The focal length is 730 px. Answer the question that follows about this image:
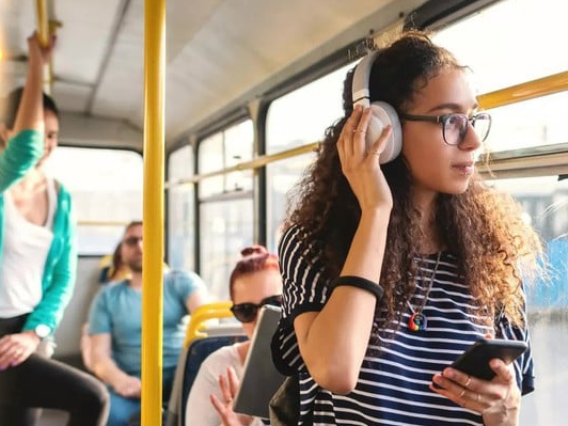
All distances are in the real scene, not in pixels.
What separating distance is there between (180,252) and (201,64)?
2.54m

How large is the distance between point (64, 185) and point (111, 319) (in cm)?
196

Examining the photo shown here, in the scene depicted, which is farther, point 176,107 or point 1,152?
point 176,107

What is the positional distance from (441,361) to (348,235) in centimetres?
23

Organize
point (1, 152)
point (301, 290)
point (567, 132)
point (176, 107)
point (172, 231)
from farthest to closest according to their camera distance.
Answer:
point (172, 231) > point (176, 107) > point (1, 152) > point (567, 132) > point (301, 290)

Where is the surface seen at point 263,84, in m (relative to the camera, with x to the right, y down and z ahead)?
(-0.11, -0.70, 4.03)

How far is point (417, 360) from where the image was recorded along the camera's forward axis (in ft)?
3.40

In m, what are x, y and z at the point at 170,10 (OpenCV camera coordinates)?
(-0.58, -1.04, 3.80)

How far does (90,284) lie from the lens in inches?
214

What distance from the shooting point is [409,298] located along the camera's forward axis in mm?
1066

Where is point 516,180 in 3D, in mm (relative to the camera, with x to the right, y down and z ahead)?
(592, -82, 1825)

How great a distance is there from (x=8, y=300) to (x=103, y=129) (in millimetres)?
4353

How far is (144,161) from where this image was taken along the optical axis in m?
1.29

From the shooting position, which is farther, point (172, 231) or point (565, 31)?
point (172, 231)

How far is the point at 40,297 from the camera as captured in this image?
7.29ft

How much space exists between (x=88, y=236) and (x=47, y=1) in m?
1.92

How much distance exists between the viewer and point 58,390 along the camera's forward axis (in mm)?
2291

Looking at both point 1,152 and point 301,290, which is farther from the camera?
point 1,152

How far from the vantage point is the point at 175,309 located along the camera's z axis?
3.80 metres

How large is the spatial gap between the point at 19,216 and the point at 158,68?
1.01 m

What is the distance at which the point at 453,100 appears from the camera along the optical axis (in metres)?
1.10

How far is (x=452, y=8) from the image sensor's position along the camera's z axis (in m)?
2.05

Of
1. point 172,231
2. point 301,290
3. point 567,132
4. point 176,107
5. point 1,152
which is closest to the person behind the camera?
point 301,290
